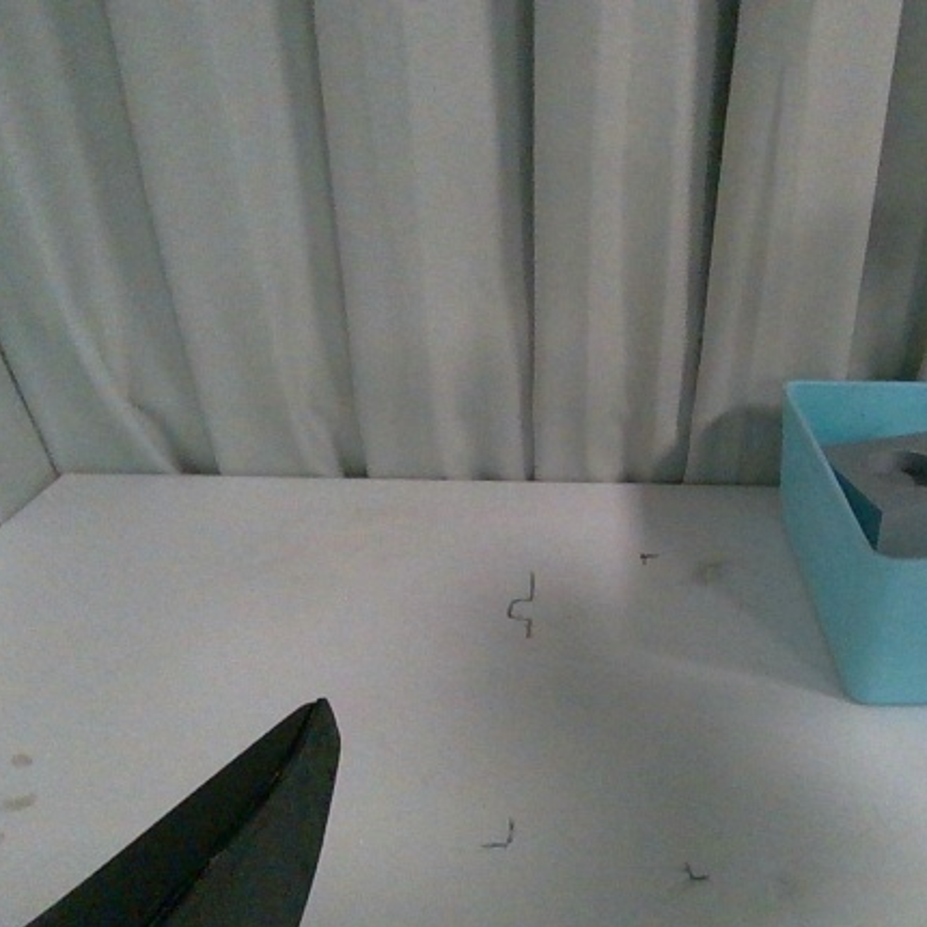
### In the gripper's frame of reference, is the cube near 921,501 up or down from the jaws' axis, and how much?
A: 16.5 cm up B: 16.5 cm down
B

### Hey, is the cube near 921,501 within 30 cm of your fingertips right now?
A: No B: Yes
A

